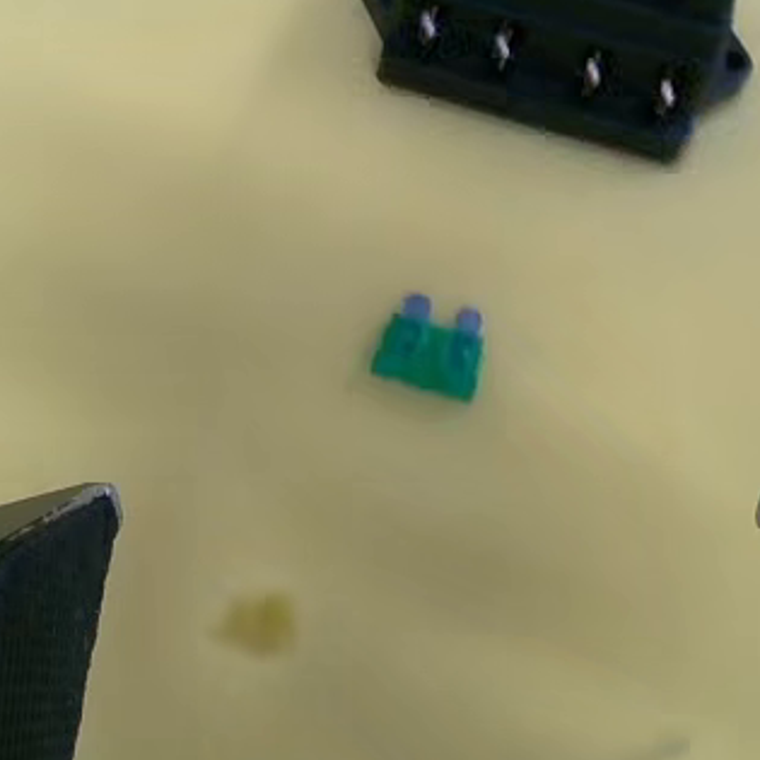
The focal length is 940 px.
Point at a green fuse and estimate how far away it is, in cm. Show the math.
Position in the image: (430, 358)
Edge pixels: (384, 331), (481, 358)
Apparent size = sqrt((481 - 384)^2 + (358 - 331)^2) = 101 px
Actual size: about 1.7 cm
Distance = focal length * actual size / apparent size = 940 * 1.7 / 101 = 15.8 cm
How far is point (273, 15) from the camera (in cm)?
19.4
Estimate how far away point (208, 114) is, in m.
0.181
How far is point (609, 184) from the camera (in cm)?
18.5
